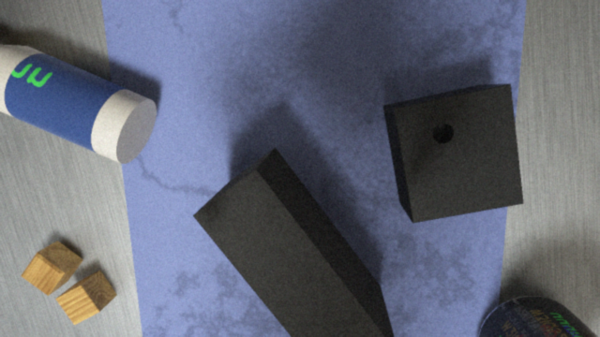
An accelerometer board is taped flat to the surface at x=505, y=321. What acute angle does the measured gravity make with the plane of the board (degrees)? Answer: 0 deg
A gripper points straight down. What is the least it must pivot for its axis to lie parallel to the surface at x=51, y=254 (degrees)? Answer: 0 deg
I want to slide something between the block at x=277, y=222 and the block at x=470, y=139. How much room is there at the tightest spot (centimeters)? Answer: 4.4 cm
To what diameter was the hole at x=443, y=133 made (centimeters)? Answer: 1.1 cm
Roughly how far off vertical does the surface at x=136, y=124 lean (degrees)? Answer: 0 deg
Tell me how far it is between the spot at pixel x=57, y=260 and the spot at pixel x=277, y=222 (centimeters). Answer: 17.4 cm
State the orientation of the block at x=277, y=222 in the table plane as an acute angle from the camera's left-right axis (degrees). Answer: 53 deg
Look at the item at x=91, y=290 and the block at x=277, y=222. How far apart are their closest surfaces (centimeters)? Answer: 11.8 cm
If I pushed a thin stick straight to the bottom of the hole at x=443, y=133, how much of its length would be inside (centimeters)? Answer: 1.4 cm
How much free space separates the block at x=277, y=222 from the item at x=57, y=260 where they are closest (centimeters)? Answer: 12.3 cm
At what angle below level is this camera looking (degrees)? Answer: 78 deg
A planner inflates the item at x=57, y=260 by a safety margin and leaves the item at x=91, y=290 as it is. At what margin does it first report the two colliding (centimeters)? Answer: 0.5 cm
